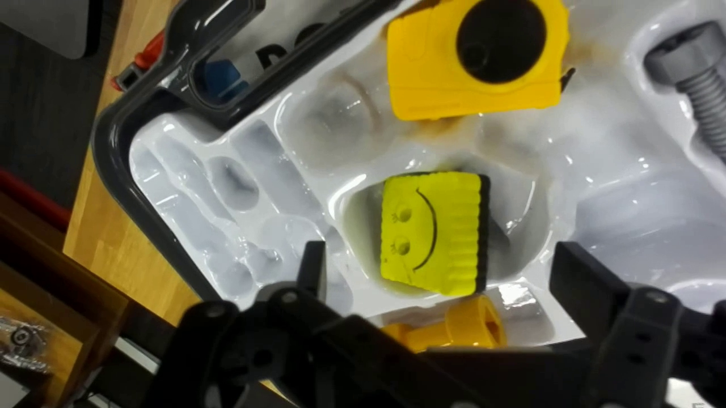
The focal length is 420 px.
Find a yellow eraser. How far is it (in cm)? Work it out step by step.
Position in the image: (434, 232)
Edge pixels: (432, 291), (437, 172)
Size in pixels = sqrt((437 - 432)^2 + (291 - 172)^2) = 119 px
Physical size ≈ 4.8 cm
Depth = focal length * physical size / size in pixels = 420 * 4.8 / 119 = 16.9 cm
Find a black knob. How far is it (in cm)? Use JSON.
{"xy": [482, 63], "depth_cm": 14.3}
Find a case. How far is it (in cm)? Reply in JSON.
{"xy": [340, 130], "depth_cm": 18.0}
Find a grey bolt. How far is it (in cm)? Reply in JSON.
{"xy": [697, 73], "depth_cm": 13.1}
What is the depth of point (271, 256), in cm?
22.6
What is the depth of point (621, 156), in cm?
17.0
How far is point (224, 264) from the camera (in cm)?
23.7
